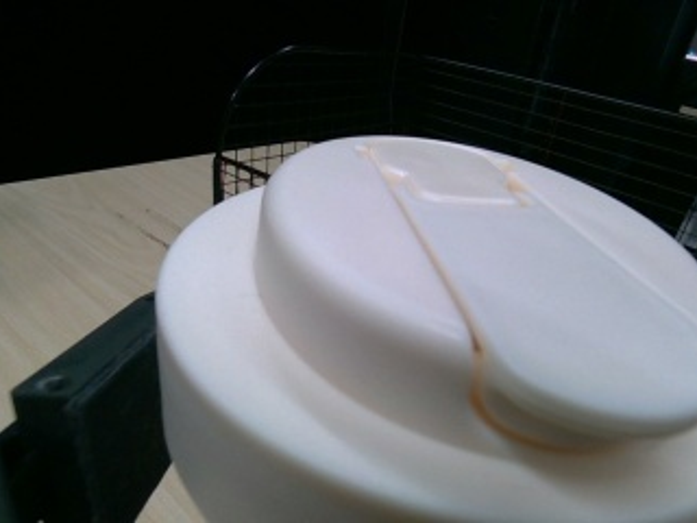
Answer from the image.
### Identify whichever of the surface at (197, 203) and the surface at (595, 57) lies farther from the camera.
the surface at (595, 57)

### Give me the depth of the surface at (671, 179).
around 1.6 m

### Seen from the camera, which is farther off, the surface at (70, 247) or the surface at (687, 242)?
the surface at (687, 242)

### In terms of depth, which comes first from the camera: the surface at (401, 90) or the surface at (532, 38)?
the surface at (532, 38)

